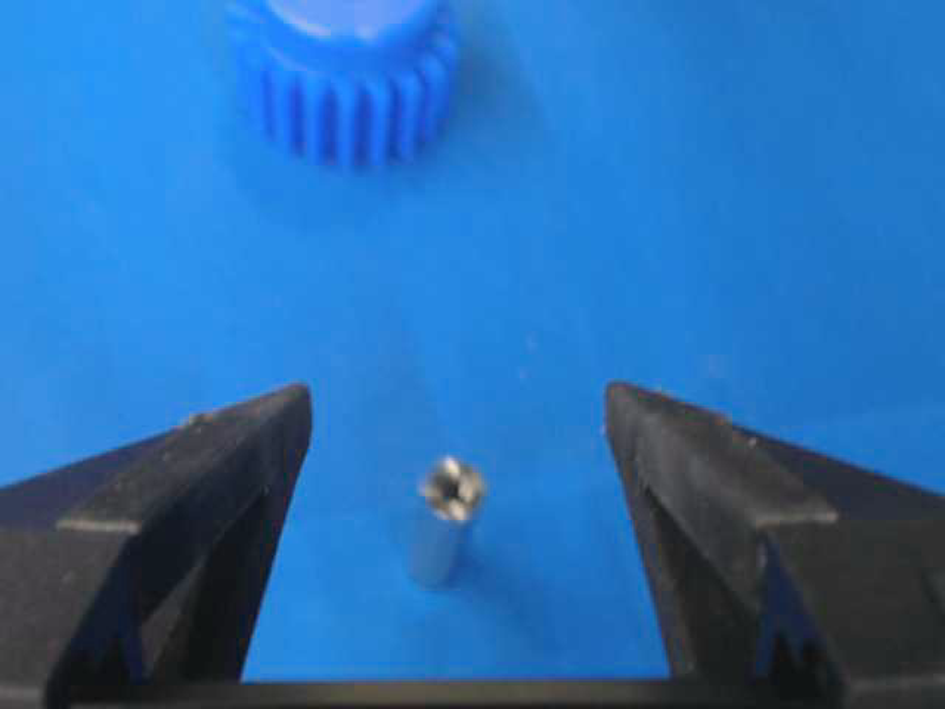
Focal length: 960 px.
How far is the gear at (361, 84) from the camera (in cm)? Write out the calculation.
True span ≈ 6.1 cm
Opposite edges: (238, 84), (454, 84)
Span in pixels = 454 − 238 = 216 px
Distance = focal length × true span / span in pixels = 960 × 6.1 / 216 = 27.1 cm
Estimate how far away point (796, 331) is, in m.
0.263
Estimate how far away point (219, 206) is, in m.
0.263
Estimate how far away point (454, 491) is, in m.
0.181
